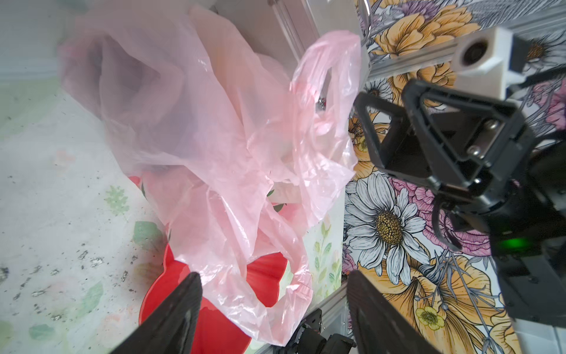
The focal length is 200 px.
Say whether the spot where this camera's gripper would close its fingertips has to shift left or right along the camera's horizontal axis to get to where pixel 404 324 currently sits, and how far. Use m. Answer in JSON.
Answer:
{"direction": "right", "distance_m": 0.042}

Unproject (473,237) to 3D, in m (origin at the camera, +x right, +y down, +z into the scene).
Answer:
(0.542, 0.171, 0.542)

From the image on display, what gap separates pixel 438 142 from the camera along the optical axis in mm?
150

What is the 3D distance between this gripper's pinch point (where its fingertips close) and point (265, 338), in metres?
0.097

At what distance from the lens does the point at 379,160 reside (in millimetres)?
212

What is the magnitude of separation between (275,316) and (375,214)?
2.156 ft

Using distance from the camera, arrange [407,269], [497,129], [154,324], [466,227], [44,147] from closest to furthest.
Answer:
[154,324] → [497,129] → [44,147] → [466,227] → [407,269]

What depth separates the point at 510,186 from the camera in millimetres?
186

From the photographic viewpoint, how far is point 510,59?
0.169 m

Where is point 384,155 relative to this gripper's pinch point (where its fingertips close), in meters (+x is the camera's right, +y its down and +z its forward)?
(0.117, -0.066, 0.117)

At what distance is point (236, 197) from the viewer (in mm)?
157

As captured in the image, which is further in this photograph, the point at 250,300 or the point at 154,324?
the point at 250,300

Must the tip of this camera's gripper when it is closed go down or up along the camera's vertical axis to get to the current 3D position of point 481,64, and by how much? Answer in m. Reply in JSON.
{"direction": "up", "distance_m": 0.139}

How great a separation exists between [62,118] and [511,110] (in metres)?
0.407

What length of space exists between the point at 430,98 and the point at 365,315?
0.144 meters

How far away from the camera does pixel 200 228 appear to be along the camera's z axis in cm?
14.6

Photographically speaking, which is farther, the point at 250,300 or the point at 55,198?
the point at 55,198

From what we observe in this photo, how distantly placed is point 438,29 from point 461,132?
0.582m

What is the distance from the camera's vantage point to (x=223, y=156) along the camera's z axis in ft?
0.507

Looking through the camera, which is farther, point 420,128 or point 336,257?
point 336,257

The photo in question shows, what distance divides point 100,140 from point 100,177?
1.59 inches

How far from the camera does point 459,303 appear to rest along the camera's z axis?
1.817 ft

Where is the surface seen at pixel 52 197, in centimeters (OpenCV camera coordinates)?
(-23.7, 2.7, 21.0)

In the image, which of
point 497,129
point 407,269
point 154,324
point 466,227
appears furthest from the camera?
point 407,269

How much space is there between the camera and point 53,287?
212 mm

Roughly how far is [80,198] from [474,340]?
90.1 centimetres

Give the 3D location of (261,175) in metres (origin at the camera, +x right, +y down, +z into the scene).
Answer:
(-0.012, 0.004, 0.171)
